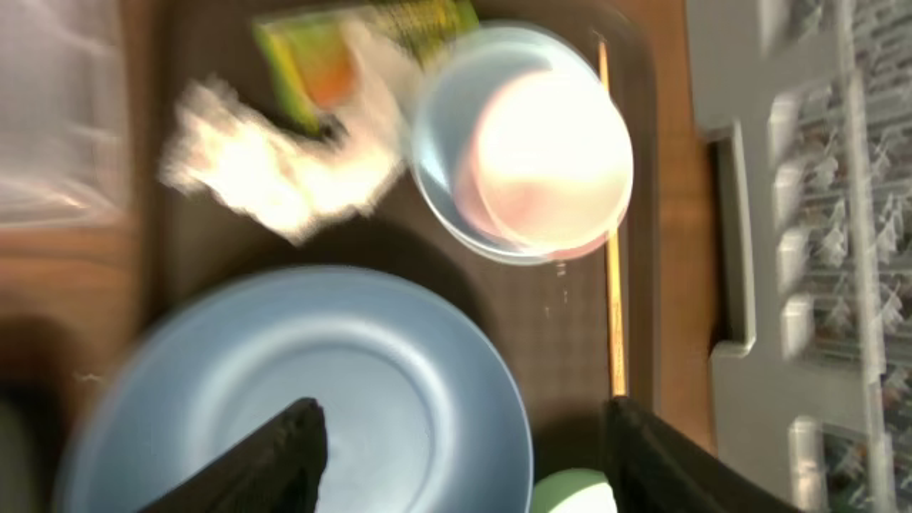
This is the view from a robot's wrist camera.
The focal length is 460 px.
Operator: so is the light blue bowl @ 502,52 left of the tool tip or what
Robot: Nope.
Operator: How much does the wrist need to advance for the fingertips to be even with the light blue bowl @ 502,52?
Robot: Around 7.8 in.
